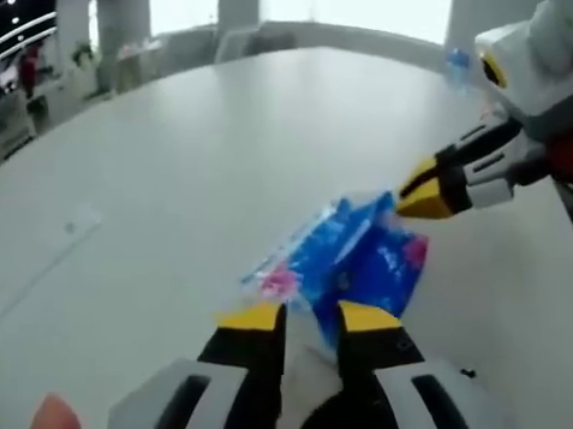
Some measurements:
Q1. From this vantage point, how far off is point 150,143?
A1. roughly 36.7 centimeters

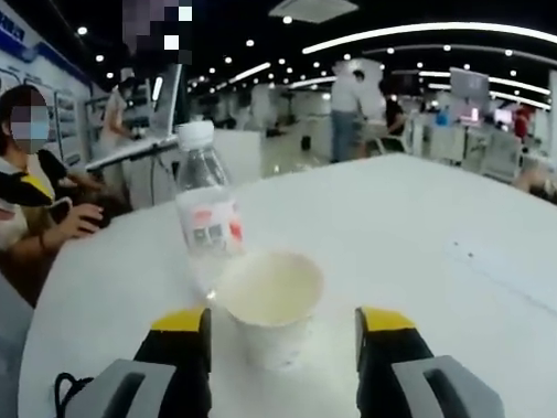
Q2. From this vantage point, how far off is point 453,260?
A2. roughly 24.9 centimeters

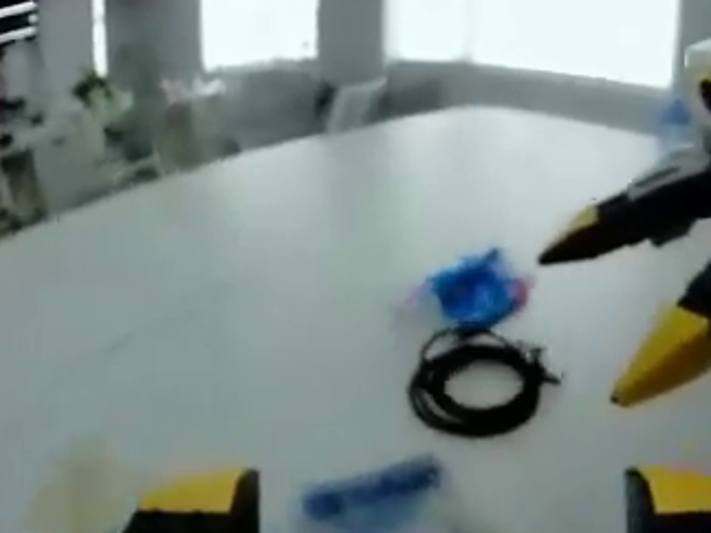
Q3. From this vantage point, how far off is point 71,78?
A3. roughly 437.9 centimeters

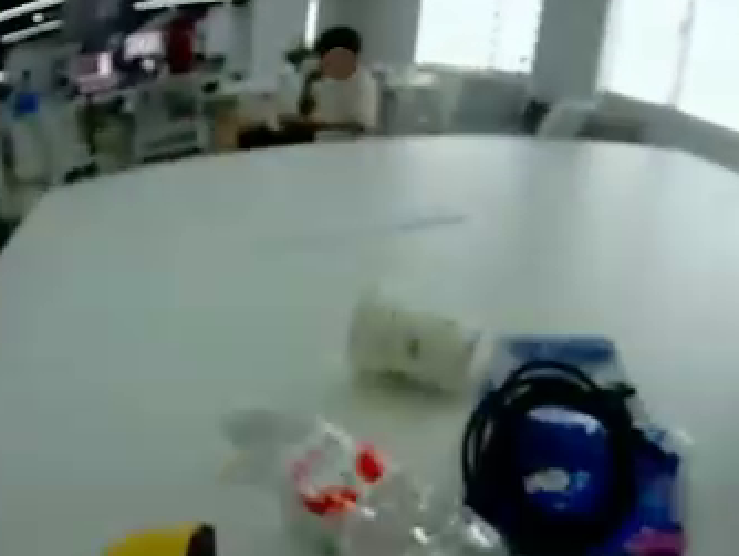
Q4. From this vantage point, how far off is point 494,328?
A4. roughly 41.1 centimeters

